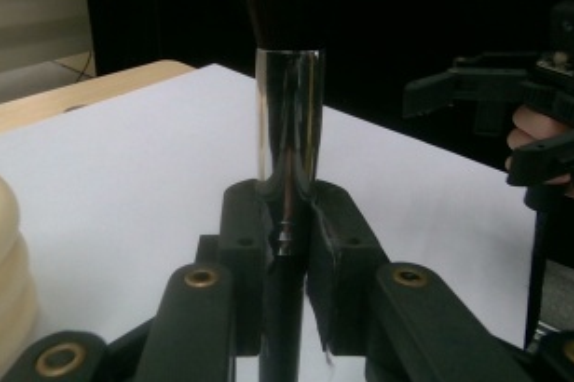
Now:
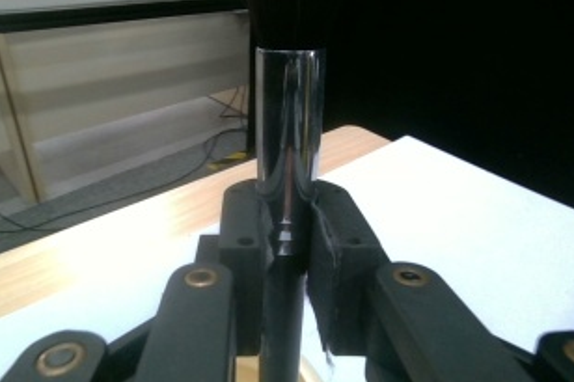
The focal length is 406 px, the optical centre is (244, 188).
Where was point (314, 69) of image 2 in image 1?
on the gripper
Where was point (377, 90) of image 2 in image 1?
[218, 44]
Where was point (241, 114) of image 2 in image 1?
hidden
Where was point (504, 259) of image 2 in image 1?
hidden
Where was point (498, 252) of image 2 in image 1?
hidden
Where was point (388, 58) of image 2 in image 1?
[224, 12]
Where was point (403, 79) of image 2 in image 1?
[238, 31]
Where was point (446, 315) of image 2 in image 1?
on the gripper
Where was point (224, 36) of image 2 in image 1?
out of view
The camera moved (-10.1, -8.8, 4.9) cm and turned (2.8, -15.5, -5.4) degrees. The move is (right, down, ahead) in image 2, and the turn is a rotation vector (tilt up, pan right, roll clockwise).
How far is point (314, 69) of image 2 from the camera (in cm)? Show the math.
Same point in image 1: it moves with the camera, so can't triangulate
Estimated depth ≈ 7.9 cm
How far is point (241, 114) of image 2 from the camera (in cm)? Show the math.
Same point in image 1: hidden, so can't triangulate
Estimated depth ≈ 219.0 cm
